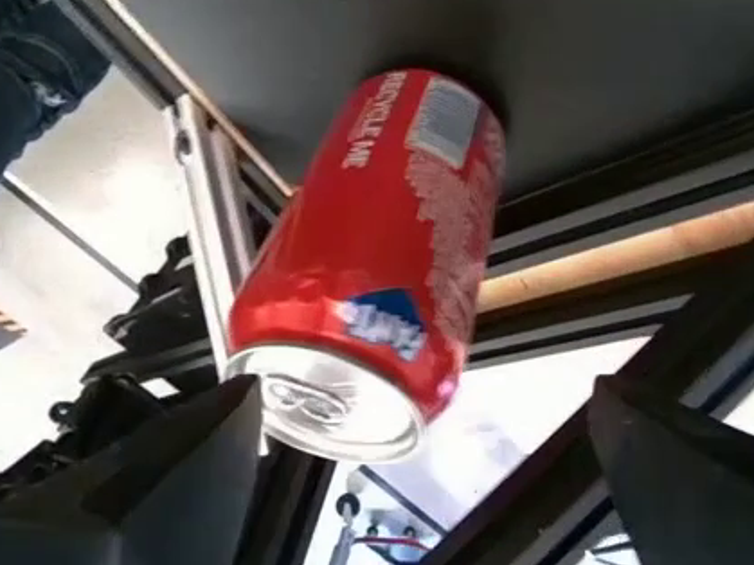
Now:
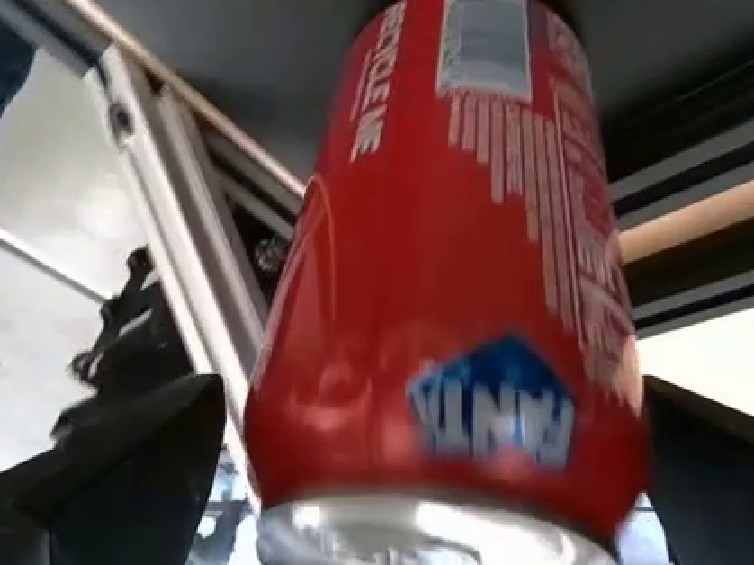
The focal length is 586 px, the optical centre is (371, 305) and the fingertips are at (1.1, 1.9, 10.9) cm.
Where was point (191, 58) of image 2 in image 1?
[239, 104]
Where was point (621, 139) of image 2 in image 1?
[510, 210]
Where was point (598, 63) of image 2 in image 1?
[511, 156]
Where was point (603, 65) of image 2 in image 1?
[514, 157]
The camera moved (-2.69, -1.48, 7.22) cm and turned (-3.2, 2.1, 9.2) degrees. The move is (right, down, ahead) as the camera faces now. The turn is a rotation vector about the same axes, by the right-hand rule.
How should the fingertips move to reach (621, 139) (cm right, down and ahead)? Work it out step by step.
Match in image 1: (510, 210)
Lens distortion: small
With the camera's turn undone = (510, 210) rotated by (3.2, -2.1, -9.2) degrees = (469, 158)
Parallax in x = 469 − 621 = -152 px
Pixels from centre = 469 − 371 = 98 px
Depth = (focal length × move right − pixels from centre × move ahead) / parallax = (586 × (-2.69) − 98 × 7.22) / (-152) = (-1576.34 − 707.56) / (-152) = -2283.9 / (-152) = 15.0 cm
Right of the camera = (x − centre x) × depth / focal length = (621 − 371) × 15.0 / 586 = 6.4 cm
Down from the camera = (y − centre y) × depth / focal length = (139 − 305) × 15.0 / 586 = -4.2 cm
Offset = (right, down, depth) − fingertips = (6.4, -4.2, 15.0) − (1.1, 1.9, 10.9) = (5.3, -6.1, 4.1) cm
Would closing now pinch that exact spot? no
